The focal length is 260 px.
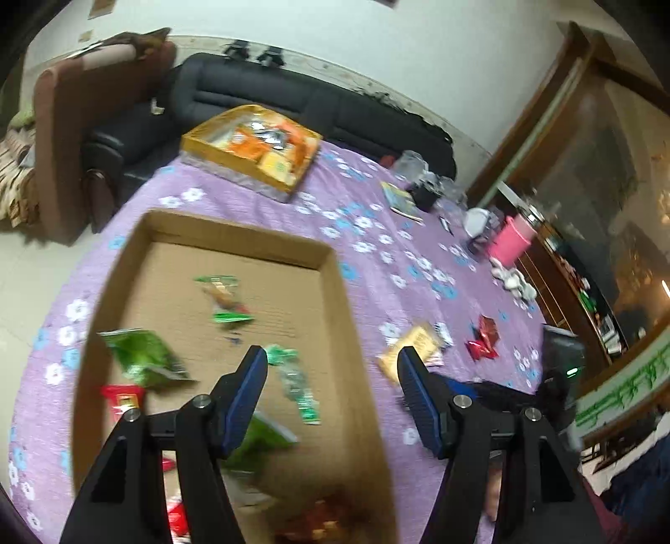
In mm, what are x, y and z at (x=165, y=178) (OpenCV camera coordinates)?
(-226, -142, 276)

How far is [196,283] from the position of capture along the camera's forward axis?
214mm

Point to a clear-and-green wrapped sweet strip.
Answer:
(295, 383)

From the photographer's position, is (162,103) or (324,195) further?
(162,103)

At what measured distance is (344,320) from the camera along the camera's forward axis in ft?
0.760

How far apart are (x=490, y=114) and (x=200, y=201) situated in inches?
80.20

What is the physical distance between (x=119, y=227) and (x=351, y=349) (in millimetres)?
273

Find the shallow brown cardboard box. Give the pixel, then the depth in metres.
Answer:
(348, 335), 0.223 metres

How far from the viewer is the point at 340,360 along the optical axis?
8.72 inches

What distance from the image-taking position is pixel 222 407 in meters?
0.073

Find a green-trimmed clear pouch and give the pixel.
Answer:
[222,299]

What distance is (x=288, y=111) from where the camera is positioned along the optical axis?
1.145 meters

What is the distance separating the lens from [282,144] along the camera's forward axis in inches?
16.60

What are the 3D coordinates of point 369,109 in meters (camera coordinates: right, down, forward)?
(0.208, -0.980, 1.214)

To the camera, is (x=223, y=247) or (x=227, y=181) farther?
(x=227, y=181)

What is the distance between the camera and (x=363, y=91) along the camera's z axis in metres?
1.280

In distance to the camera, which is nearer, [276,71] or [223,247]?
[223,247]

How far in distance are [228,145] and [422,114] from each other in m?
1.596

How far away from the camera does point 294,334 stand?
22.9cm

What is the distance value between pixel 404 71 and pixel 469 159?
2.784ft
